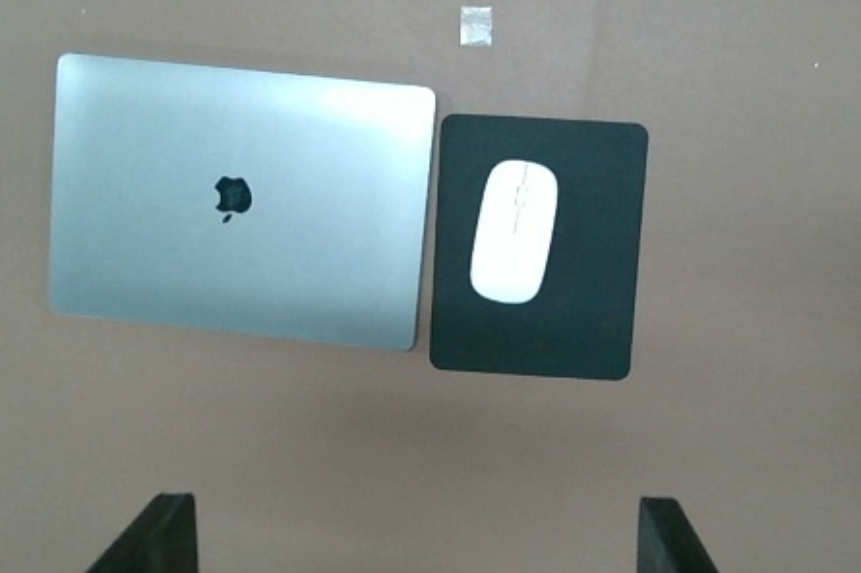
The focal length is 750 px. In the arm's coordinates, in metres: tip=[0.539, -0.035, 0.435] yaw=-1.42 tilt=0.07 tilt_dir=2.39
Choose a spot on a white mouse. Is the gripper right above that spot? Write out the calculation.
White mouse: pixel (513, 233)
Spot straight below the gripper: (484, 236)
Error right in the image: about 0.024 m
Error up in the image: about 0.002 m
Image right, in the arm's axes = (cos(yaw), sin(yaw)) = (cos(-1.42), sin(-1.42)) = (0.150, -0.989)
Image up, in the arm's axes = (-sin(yaw), cos(yaw)) = (0.989, 0.150)
Move = error right * image right + error up * image up = 0.024 * (0.150, -0.989) + 0.002 * (0.989, 0.150) = (0.006, -0.023) m
Goal = tip + move = (0.539, -0.035) + (0.006, -0.023) = (0.545, -0.058) m
Distance to move = sqrt(0.006^2 + (-0.023)^2) = 0.024 m
Lined up (within 0.02 m)? 0.024 >= 0.02, so no
